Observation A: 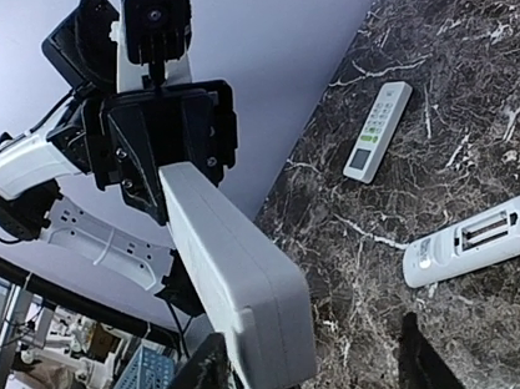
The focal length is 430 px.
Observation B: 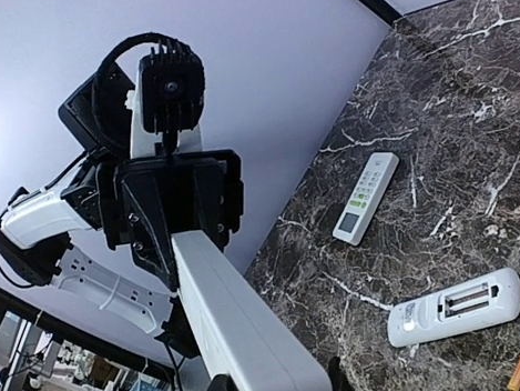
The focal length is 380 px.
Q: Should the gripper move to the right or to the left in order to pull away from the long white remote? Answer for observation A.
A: Left.
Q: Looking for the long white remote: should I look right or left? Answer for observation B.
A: Right.
